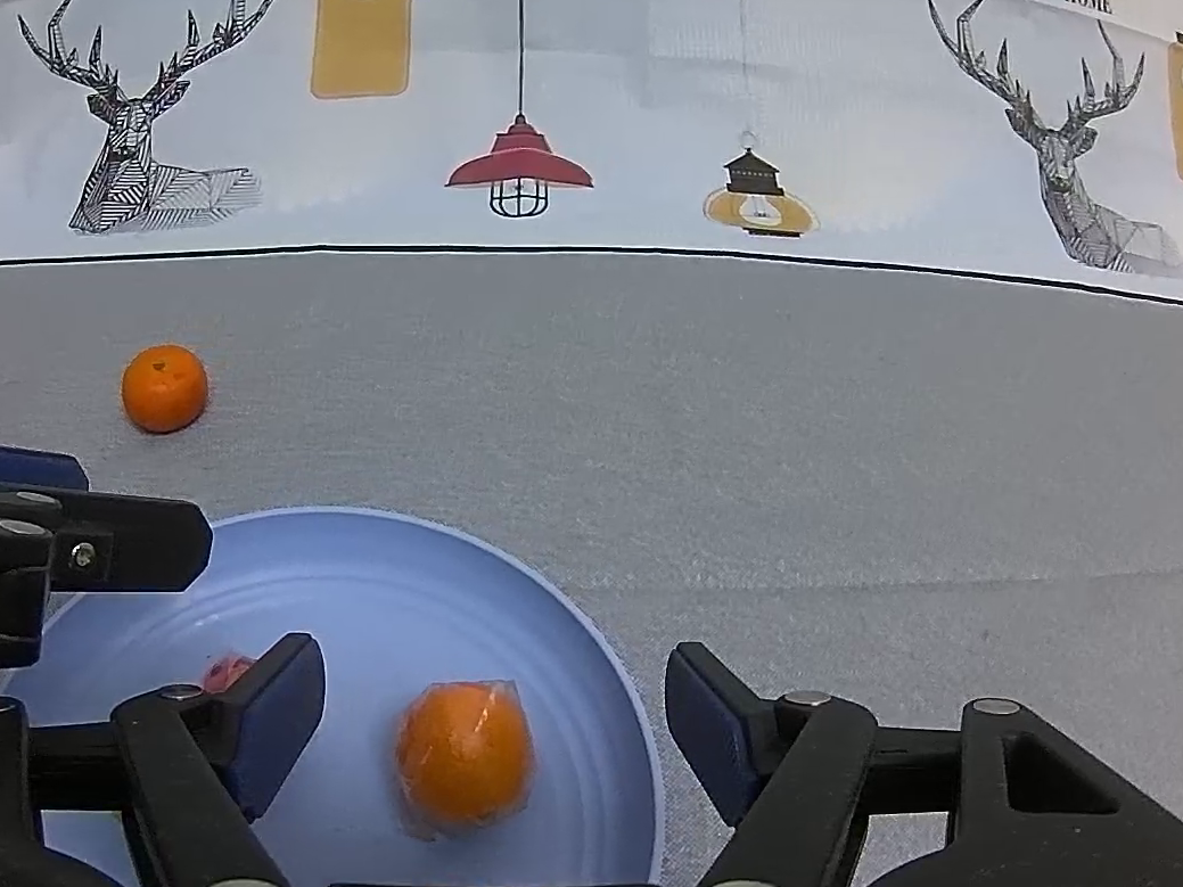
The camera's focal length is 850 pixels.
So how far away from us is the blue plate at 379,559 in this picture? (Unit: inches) 11.0 inches
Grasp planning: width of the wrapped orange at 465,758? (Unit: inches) 1.5 inches
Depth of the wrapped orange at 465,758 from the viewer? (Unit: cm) 21.1 centimeters
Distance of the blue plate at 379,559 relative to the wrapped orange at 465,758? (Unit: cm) 8.6 centimeters
